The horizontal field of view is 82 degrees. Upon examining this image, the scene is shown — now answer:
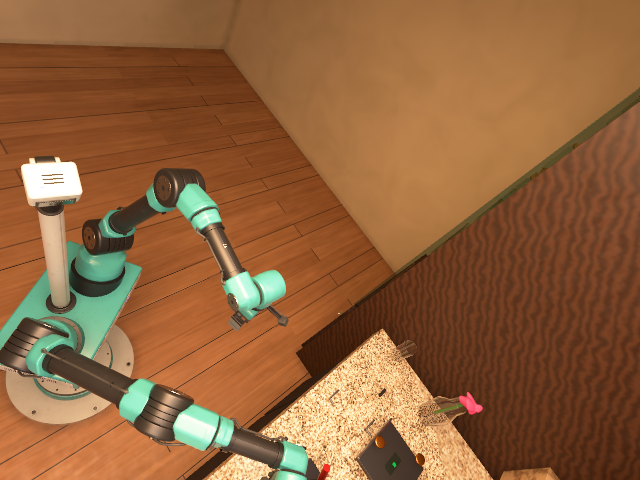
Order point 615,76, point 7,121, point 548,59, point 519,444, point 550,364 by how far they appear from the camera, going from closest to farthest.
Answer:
1. point 550,364
2. point 519,444
3. point 615,76
4. point 548,59
5. point 7,121

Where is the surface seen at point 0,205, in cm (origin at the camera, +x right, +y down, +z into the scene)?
(-186.9, -20.2, 214.7)

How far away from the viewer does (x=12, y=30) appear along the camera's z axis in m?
2.720

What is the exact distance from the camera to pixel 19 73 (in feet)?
8.782

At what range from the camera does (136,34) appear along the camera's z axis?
3314 millimetres

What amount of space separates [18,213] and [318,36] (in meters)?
2.571

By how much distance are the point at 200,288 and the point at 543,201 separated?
2028 mm

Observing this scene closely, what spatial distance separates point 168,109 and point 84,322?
2.404 m

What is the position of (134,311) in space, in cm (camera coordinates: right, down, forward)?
(-110.3, 42.5, 218.2)

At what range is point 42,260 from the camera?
2097 millimetres

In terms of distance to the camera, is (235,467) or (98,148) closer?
(235,467)

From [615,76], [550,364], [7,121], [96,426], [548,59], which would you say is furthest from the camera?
[7,121]

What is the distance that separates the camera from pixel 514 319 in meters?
1.383

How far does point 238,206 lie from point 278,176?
583 millimetres

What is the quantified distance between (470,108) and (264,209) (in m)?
1.726

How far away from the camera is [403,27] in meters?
2.635

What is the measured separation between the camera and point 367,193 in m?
3.337

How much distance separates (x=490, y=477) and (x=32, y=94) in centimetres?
364.8

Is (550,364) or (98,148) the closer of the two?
(550,364)

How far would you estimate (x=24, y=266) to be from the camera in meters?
2.039

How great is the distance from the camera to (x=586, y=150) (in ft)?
3.506

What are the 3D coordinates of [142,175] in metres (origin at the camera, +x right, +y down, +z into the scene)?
(-1.308, -0.475, 2.705)

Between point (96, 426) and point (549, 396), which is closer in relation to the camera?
point (549, 396)
